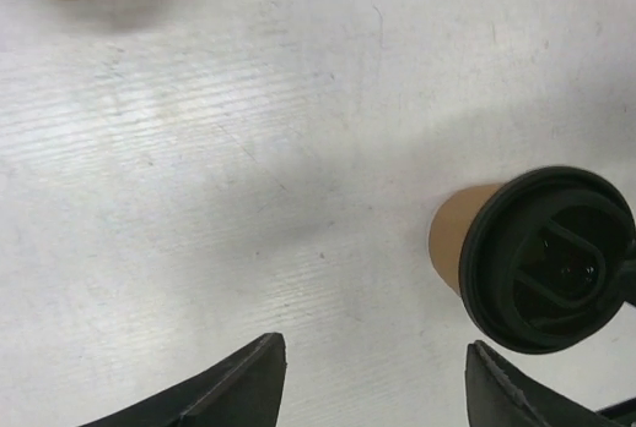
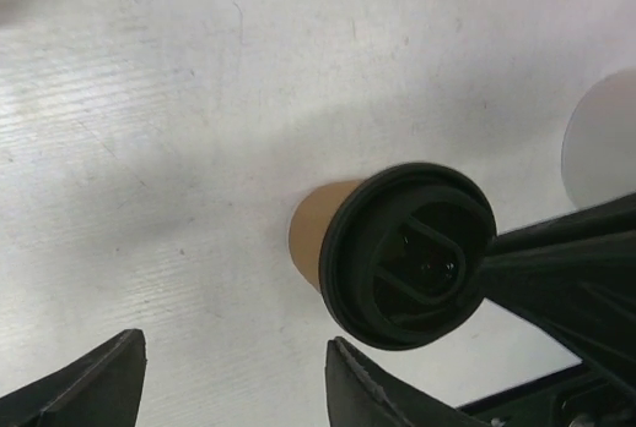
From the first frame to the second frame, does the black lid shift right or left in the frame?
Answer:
left
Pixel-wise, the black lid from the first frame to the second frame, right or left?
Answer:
left
